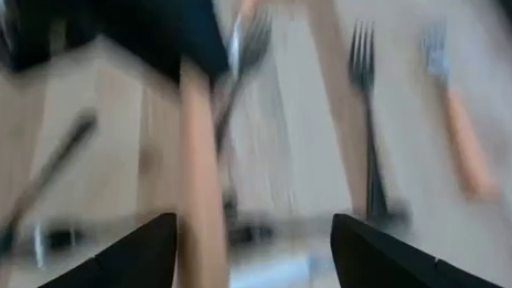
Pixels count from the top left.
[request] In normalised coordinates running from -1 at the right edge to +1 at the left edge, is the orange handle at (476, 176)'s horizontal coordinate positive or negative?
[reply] negative
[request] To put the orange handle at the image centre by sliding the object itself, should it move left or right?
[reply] left
